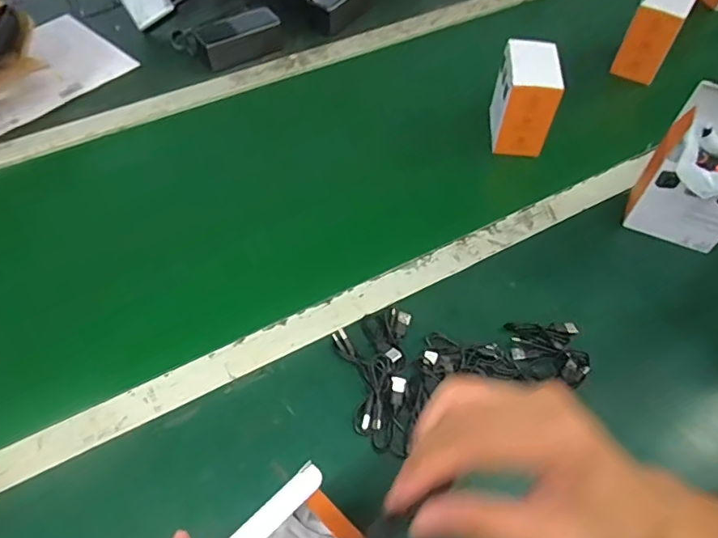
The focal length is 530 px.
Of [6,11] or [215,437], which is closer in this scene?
[215,437]

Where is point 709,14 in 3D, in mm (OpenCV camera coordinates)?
(656, -478, 1019)

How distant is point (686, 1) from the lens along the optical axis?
0.80 meters

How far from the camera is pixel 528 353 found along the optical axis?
1.795ft

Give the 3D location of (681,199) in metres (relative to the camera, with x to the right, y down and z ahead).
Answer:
(0.350, -0.076, 0.593)

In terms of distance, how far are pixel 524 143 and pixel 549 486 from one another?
54.3cm

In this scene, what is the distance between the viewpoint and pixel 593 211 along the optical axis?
25.45 inches

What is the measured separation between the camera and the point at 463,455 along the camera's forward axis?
0.875 ft

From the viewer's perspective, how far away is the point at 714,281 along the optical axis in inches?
23.71

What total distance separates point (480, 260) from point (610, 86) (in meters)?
0.47

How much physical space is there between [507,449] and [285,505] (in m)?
0.13

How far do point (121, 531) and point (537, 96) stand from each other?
0.64m

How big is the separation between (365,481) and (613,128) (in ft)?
2.36

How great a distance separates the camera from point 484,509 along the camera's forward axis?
0.859 ft

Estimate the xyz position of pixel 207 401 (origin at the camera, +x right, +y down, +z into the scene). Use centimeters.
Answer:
(-14.5, 12.7, 50.8)

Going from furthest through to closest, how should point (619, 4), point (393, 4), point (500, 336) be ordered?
point (393, 4) > point (619, 4) > point (500, 336)

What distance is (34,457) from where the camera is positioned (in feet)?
1.57

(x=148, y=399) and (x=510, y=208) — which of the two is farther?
(x=510, y=208)

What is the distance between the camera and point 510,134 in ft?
2.33

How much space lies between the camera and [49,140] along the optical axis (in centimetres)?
72.0

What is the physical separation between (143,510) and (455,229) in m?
0.69

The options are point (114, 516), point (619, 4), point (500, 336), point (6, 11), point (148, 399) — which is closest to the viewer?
point (114, 516)
